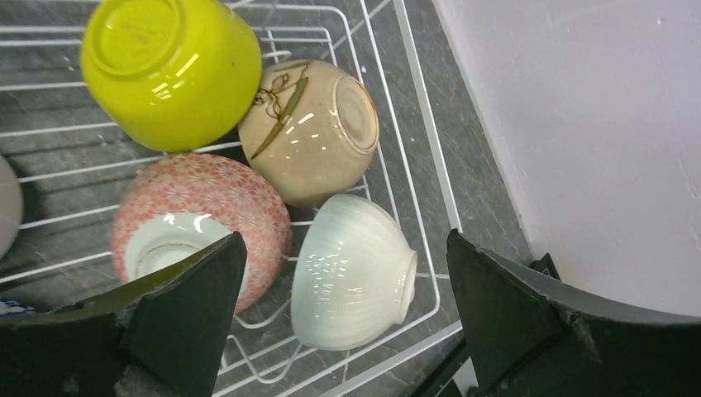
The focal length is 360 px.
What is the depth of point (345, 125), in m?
0.246
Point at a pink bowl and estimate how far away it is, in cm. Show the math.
Position in the image: (197, 198)
Edge pixels: (121, 205), (288, 250)
Size in pixels = √((288 − 121)² + (250 − 205)²) = 173 px
Actual size ≈ 10.2 cm
Depth = focal length × actual size / size in pixels = 360 × 10.2 / 173 = 21.2 cm
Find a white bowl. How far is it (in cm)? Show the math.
Position in the image: (356, 264)
Edge pixels: (337, 350), (373, 203)
Size in pixels = √((373 − 337)² + (350 − 203)²) = 151 px
Actual size ≈ 10.4 cm
Depth = focal length × actual size / size in pixels = 360 × 10.4 / 151 = 24.8 cm
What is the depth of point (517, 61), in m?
0.442
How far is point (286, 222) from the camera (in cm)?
24.4
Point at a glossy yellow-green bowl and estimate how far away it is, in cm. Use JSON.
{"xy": [171, 64], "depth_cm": 19.8}
